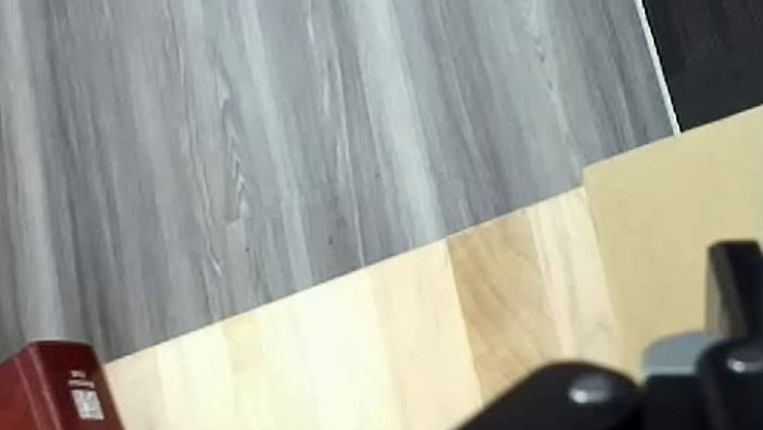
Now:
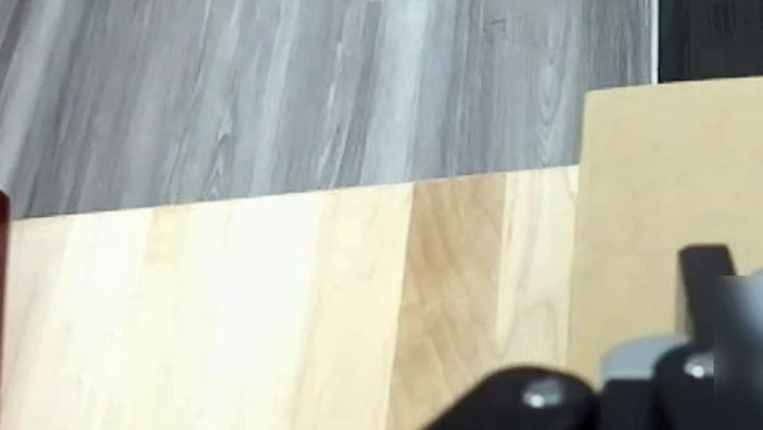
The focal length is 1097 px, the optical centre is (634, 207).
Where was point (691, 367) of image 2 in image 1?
on the gripper
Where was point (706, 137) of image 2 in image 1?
[703, 188]
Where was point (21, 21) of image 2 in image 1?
out of view
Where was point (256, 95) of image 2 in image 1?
[239, 52]
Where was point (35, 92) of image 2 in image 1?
[32, 112]
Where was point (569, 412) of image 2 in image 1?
on the gripper
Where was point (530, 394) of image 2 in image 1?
on the gripper
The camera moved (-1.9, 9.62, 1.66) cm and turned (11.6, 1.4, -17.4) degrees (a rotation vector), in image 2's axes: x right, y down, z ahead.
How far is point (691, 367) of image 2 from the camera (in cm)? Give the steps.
In image 1: it moves with the camera, so can't triangulate
Estimated depth ≈ 12.7 cm
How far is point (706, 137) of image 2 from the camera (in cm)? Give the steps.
In image 1: (703, 188)
Lens distortion: small
Corrected for the turn = (703, 188) rotated by (-11.6, -1.4, 17.4) degrees = (646, 427)
Parallax in y = 427 - 137 = 290 px
Pixels from centre = 427 - 207 = 220 px
Depth = (focal length × move down - pixels from centre × move ahead) / parallax = (1097 × 9.62 - 220 × 1.66) / 290 = (10553.14 - 365.2) / 290 = 10187.94 / 290 = 35.1 cm
